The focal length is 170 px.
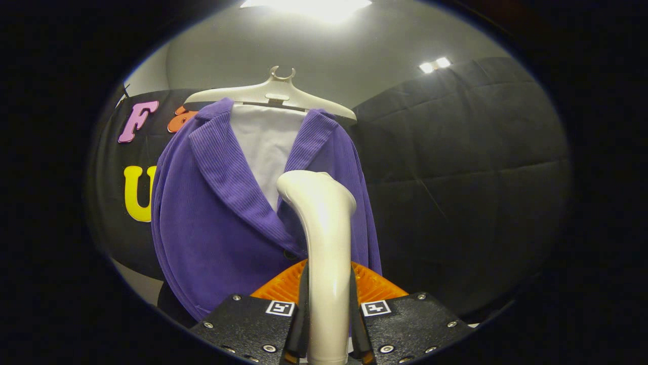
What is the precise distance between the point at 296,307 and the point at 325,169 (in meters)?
0.212

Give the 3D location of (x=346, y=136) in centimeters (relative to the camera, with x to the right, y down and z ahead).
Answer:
(3.4, -11.2, 29.4)

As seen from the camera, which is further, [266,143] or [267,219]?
[266,143]

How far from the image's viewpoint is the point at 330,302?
8.7cm

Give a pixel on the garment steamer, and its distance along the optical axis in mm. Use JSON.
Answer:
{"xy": [324, 243], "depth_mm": 117}

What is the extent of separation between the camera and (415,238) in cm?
56.2

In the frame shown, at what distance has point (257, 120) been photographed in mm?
225

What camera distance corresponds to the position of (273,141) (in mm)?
234

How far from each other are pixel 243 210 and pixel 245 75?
131.4 centimetres

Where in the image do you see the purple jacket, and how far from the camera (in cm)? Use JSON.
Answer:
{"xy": [217, 218], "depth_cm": 16.8}

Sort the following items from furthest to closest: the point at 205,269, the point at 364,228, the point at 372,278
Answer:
the point at 364,228, the point at 205,269, the point at 372,278

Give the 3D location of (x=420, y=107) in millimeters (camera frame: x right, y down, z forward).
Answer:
(420, -424, 577)

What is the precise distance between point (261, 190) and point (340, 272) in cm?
15.6

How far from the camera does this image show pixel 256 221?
169 millimetres

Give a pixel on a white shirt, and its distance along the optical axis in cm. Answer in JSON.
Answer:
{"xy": [266, 147], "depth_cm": 22.8}

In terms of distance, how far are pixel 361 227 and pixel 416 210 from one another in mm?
423

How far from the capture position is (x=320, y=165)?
0.796ft

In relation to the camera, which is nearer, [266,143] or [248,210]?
[248,210]

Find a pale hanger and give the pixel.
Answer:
[276,94]

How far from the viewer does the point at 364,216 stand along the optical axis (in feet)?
0.909

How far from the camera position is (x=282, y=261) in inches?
7.43
